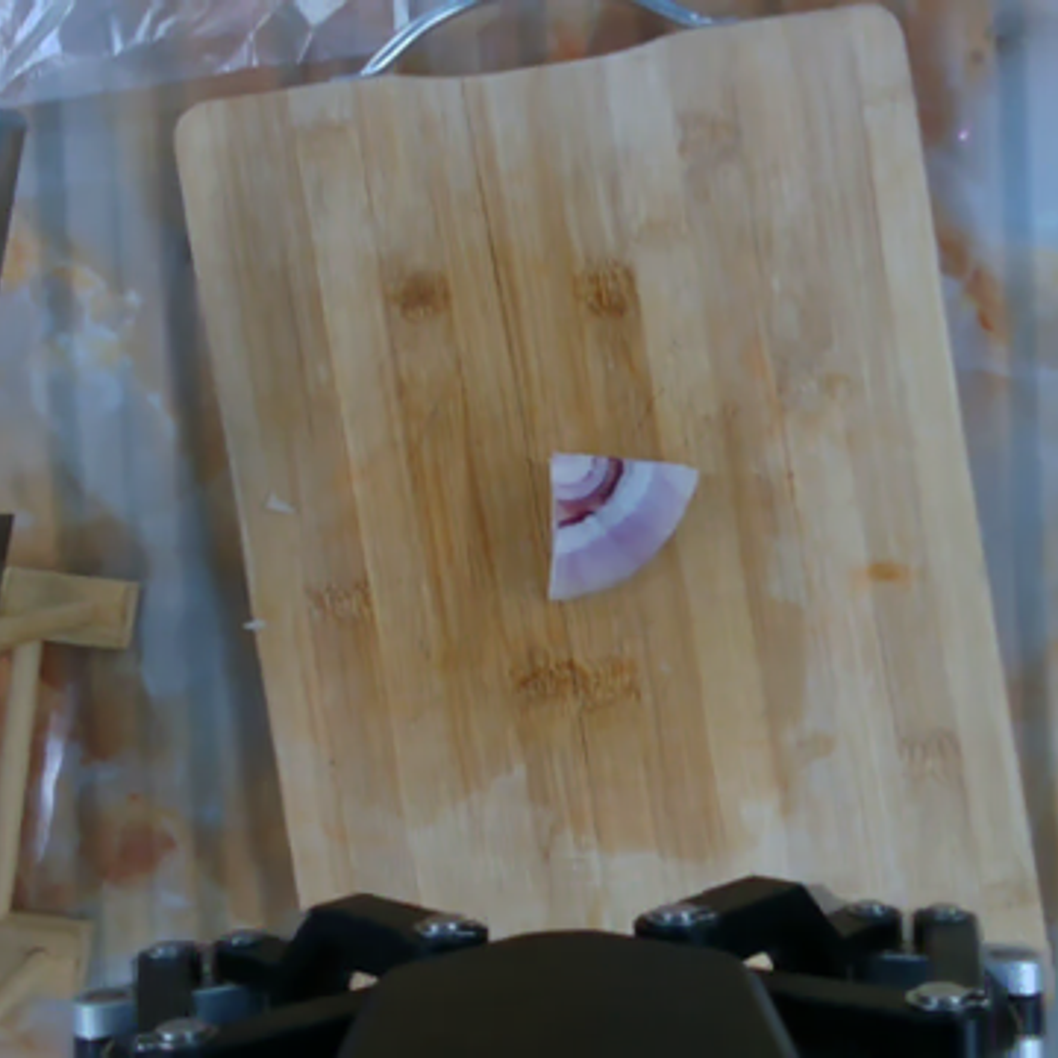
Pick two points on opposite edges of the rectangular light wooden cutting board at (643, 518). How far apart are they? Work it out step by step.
Physical size ≈ 23.5 cm
Endpoints: (251, 581), (965, 468)
Apparent size = √((965 − 251)² + (581 − 468)²) = 723 px
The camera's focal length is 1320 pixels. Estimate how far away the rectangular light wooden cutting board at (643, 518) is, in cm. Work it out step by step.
Depth = focal length × physical size ÷ apparent size = 1320 × 23.5 ÷ 723 = 42.9 cm
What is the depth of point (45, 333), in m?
0.44
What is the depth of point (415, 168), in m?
0.43
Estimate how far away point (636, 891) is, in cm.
43.3
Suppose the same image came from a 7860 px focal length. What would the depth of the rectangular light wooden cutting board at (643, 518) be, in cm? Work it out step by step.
Depth = focal length × physical size ÷ apparent size = 7860 × 23.5 ÷ 723 = 255.5 cm
